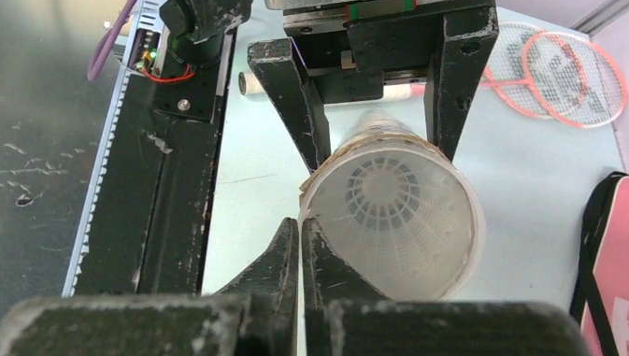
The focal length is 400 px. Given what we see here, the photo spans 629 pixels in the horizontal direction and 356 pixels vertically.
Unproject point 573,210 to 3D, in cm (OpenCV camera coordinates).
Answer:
(41.5, 5.2, 65.4)

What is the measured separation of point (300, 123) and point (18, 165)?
369mm

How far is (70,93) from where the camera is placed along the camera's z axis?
45.7 centimetres

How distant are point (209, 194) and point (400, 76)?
1.010 feet

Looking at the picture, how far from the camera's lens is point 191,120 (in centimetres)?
49.4

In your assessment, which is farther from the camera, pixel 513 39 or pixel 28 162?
pixel 513 39

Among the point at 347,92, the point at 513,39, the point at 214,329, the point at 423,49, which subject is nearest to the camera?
the point at 214,329

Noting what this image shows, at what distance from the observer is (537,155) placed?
671 millimetres

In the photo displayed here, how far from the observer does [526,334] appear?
33 millimetres

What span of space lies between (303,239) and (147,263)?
0.360m

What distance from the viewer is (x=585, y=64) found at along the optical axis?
784mm

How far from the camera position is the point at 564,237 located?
2.061ft

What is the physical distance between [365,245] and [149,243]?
33.2cm

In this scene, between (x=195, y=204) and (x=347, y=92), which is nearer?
(x=347, y=92)

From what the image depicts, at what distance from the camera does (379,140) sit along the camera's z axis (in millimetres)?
153

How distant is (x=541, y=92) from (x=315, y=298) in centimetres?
77.3

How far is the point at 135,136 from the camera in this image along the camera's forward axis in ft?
1.524

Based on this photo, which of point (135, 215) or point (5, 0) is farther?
point (5, 0)

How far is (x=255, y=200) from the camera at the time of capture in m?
0.491

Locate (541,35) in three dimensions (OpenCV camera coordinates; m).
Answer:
(0.430, -0.270, 0.770)

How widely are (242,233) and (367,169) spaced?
328mm

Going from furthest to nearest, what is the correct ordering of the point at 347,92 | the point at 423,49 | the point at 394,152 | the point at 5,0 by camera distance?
the point at 5,0
the point at 347,92
the point at 423,49
the point at 394,152

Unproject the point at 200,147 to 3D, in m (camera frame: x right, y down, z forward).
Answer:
(-0.139, -0.038, 0.488)
